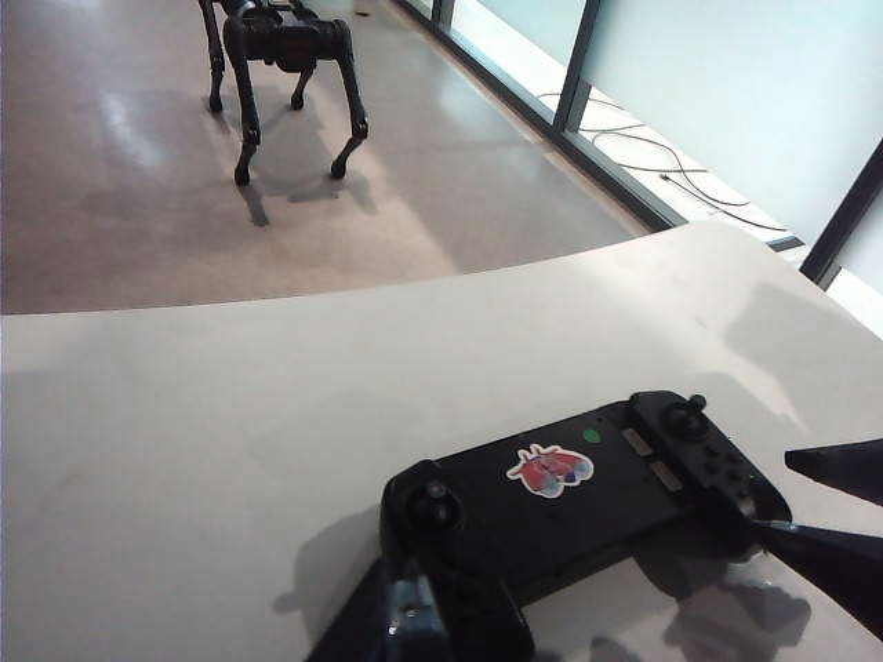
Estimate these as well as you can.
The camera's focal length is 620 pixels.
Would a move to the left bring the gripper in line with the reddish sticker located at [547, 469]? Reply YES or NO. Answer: NO
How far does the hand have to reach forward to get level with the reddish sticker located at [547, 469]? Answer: 8.1 in
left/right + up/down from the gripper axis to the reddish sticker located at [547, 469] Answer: 2.3 in to the right, 6.2 in down
